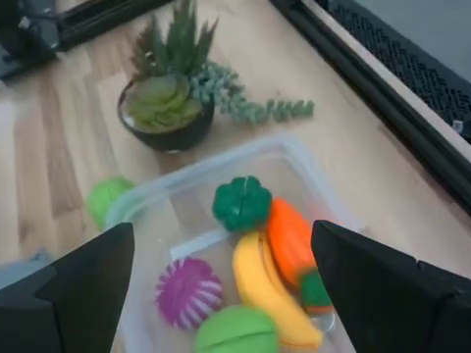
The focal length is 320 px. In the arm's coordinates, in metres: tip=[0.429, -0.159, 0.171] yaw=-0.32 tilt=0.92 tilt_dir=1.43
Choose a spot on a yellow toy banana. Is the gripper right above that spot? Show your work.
Yellow toy banana: pixel (265, 294)
Going straight down, the gripper lands at: (251, 304)
Offset right in the image ≈ 0.010 m
Offset up in the image ≈ 0.007 m
Image right, in the arm's axes = (cos(yaw), sin(yaw)) = (cos(-0.32), sin(-0.32)) = (0.949, -0.315)
Image up, in the arm's axes = (-sin(yaw), cos(yaw)) = (0.315, 0.949)
Move = offset right × image right + offset up × image up = 0.010 × (0.949, -0.315) + 0.007 × (0.315, 0.949) = (0.012, 0.003) m
New position = tip + move = (0.429, -0.159) + (0.012, 0.003) = (0.441, -0.156) m
Length of the move = √(0.012² + 0.003²) = 0.012 m
Lined up (within 0.02 m)? 0.012 < 0.02, so yes
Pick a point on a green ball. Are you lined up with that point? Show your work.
Green ball: pixel (238, 329)
Going straight down, the gripper lands at: (251, 304)
Offset right in the image ≈ -0.007 m
Offset up in the image ≈ -0.019 m
Image right, in the arm's axes = (cos(yaw), sin(yaw)) = (cos(-0.32), sin(-0.32)) = (0.949, -0.315)
Image up, in the arm's axes = (-sin(yaw), cos(yaw)) = (0.315, 0.949)
Move = offset right × image right + offset up × image up = -0.007 × (0.949, -0.315) + (-0.019) × (0.315, 0.949) = (-0.013, -0.016) m
New position = tip + move = (0.429, -0.159) + (-0.013, -0.016) = (0.416, -0.175) m
Length of the move = √((-0.013)² + (-0.016)²) = 0.021 m
Lined up (within 0.02 m)? 0.021 ≥ 0.02, so no
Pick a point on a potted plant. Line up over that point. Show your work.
Potted plant: pixel (183, 84)
Going straight down, the gripper lands at: (251, 304)
Offset right in the image ≈ -0.044 m
Offset up in the image ≈ 0.187 m
Image right, in the arm's axes = (cos(yaw), sin(yaw)) = (cos(-0.32), sin(-0.32)) = (0.949, -0.315)
Image up, in the arm's axes = (-sin(yaw), cos(yaw)) = (0.315, 0.949)
Move = offset right × image right + offset up × image up = -0.044 × (0.949, -0.315) + 0.187 × (0.315, 0.949) = (0.017, 0.191) m
New position = tip + move = (0.429, -0.159) + (0.017, 0.191) = (0.446, 0.032) m
Length of the move = √(0.017² + 0.191²) = 0.192 m
Already lined up (within 0.02 m)? 0.192 ≥ 0.02, so no
